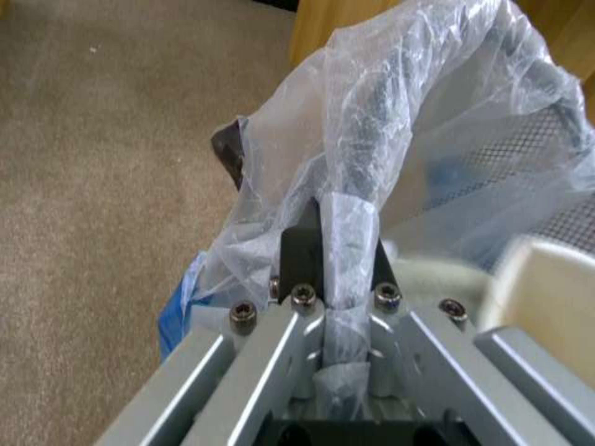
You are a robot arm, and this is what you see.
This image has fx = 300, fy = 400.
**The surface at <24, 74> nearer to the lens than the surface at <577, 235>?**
no

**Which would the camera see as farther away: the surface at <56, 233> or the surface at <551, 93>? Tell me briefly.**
I'd go with the surface at <56, 233>.

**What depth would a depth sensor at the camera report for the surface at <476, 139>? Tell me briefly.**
Depth: 16.8 centimetres.

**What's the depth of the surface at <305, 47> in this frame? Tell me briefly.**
I'd say 78.7 centimetres.

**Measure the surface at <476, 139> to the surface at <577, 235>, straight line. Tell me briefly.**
Estimated: 7.7 centimetres.

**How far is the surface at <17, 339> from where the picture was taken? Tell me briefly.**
Close to 35.1 centimetres.

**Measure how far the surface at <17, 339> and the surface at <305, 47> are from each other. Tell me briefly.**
Roughly 71.5 centimetres.

